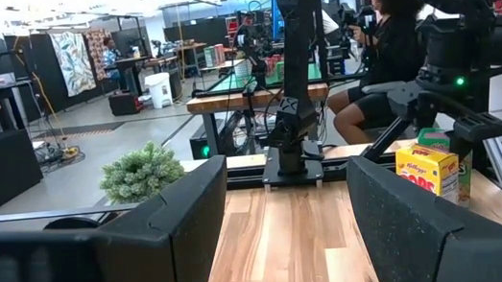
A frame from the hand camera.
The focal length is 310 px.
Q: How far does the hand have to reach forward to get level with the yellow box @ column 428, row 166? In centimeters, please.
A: Something like 28.6 cm.
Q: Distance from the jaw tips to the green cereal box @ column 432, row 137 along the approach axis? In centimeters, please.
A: About 33.1 cm.
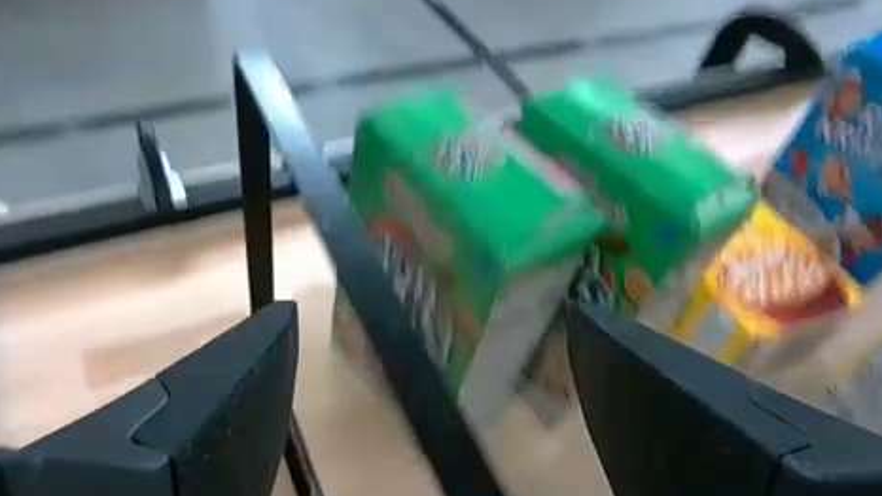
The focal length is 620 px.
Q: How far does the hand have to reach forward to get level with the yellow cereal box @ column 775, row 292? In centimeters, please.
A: Something like 15.5 cm.
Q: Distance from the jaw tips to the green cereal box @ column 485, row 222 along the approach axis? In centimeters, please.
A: About 6.1 cm.
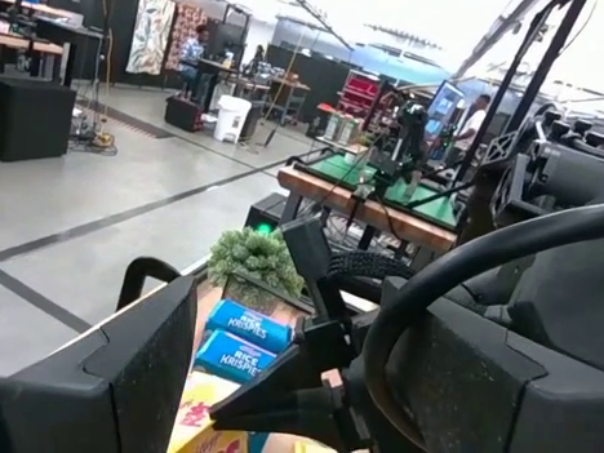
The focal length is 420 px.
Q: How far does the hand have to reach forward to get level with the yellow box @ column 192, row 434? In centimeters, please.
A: Something like 10.3 cm.
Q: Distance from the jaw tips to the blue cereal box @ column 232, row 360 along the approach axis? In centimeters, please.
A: About 17.4 cm.
